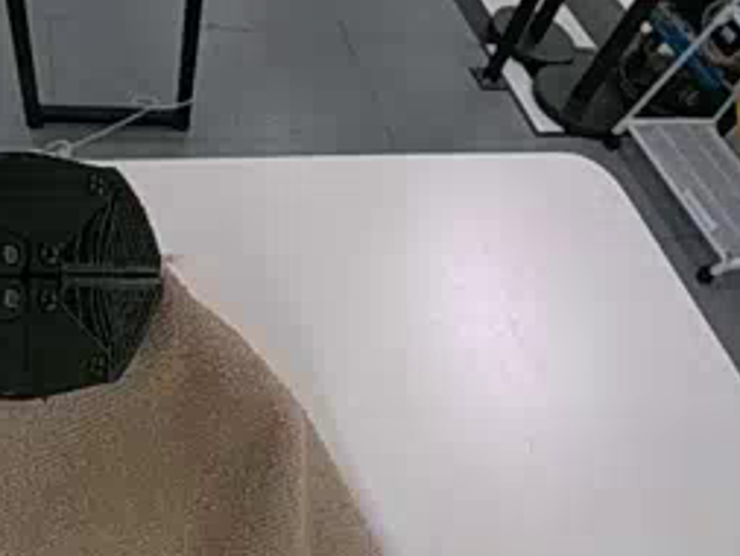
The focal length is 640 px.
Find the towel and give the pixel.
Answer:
(147, 513)

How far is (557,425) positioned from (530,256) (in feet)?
0.390

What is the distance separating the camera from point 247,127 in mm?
1592

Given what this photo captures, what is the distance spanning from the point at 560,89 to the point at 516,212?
180.2cm

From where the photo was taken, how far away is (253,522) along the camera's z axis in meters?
0.258

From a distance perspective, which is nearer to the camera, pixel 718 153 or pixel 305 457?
pixel 305 457

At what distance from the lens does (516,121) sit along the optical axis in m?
1.944

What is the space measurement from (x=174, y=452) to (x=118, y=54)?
5.180 ft

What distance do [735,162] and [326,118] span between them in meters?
1.335

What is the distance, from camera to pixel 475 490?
0.316m

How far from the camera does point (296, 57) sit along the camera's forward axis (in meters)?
1.808

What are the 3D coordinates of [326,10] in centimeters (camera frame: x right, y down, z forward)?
(-13.8, -84.2, 198.3)

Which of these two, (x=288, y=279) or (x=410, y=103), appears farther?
(x=410, y=103)

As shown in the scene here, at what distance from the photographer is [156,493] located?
10.16 inches

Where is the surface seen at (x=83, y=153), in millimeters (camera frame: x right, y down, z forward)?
(-641, -278, 1411)

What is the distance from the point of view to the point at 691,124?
2.081 metres

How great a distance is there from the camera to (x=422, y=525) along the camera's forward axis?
11.72 inches

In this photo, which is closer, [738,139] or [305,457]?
[305,457]
